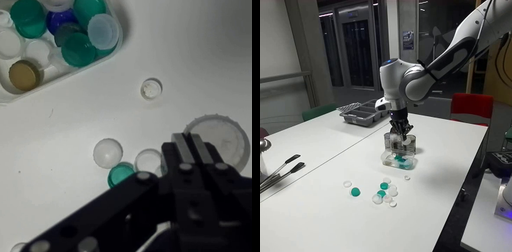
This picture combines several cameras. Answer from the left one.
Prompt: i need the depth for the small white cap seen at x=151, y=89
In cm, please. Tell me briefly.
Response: The small white cap seen at x=151, y=89 is at a depth of 39.6 centimetres.

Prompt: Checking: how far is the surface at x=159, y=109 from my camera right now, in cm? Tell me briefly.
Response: The depth of the surface at x=159, y=109 is 40.0 centimetres.

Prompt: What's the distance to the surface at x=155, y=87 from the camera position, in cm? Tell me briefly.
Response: The surface at x=155, y=87 has a depth from the camera of 39.5 centimetres.

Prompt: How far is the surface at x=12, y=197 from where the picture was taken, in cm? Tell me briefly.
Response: The distance between the lens and the surface at x=12, y=197 is 42.7 centimetres.

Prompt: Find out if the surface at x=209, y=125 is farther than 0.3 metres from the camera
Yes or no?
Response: no

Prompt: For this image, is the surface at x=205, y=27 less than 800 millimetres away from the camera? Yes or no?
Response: yes

